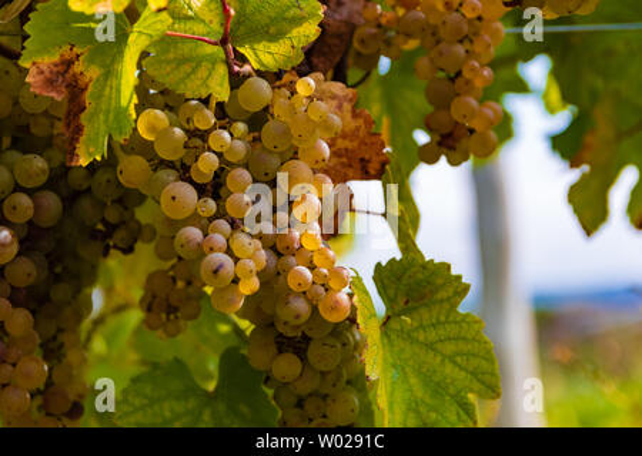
The distance between the lens and the green leaf near (425, 346) is 50.2 cm.
The green grape near (46, 208) is at a depth of 48.5 cm.
By my estimate, the bunch of grapes near (261, 248) is 44.9 cm from the camera.
The camera sees point (33, 118) at a depth of 49.0 cm.
distance from point (33, 118) to the green leaf near (425, 346) is roughly 19.5 cm
The real-world distance between the bunch of grapes near (261, 248) and the green grape near (46, 208) is approximately 10.1 cm.
